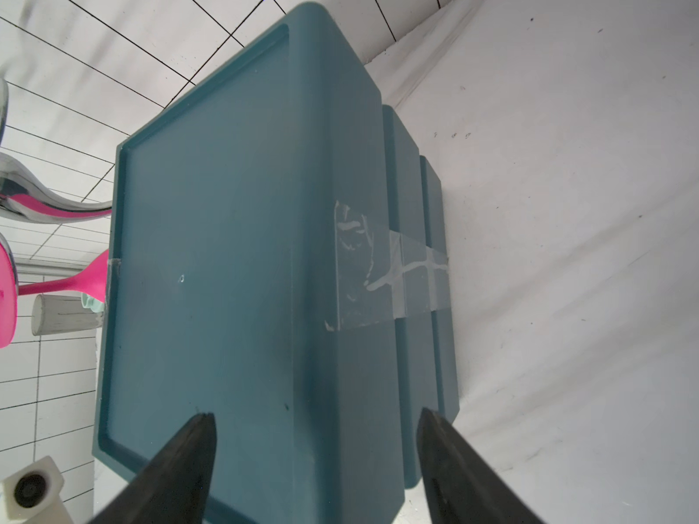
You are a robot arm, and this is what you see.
Prompt: Tell me how much more distant the surface at [74, 476] is than the surface at [292, 387]. Report lengths in metres. Tell me briefly.
Response: That's about 0.568 meters.

Prompt: What's the depth of the surface at [361, 275] in this frame? Report lengths in metres. Tell me briefly.
Response: Its depth is about 0.130 meters.

Prompt: What's the distance from my viewpoint to the surface at [78, 134]? Report lengths in metres. Tell me briefly.
Response: I'd say 0.372 meters.

Prompt: Assess if the surface at [405, 274] is at a larger distance from the camera than the surface at [272, 323].
Response: yes

Prompt: The surface at [81, 234] is how far from the camera? Report lengths in metres. Tell me briefly.
Response: That's 0.603 meters.

Prompt: How long would a straight line from the surface at [272, 323] to the surface at [292, 387] be? Report lengths in metres. Tell me briefly.
Response: About 0.024 meters.

Prompt: Please give distance of the surface at [81, 234] from the surface at [78, 134]. Report lengths in metres. Tell me briefly.
Response: Approximately 0.344 meters.

Prompt: I'm wondering how far the surface at [405, 274] is from the surface at [74, 476]. Report lengths in metres. Tell me briefly.
Response: They're about 1.027 meters apart.

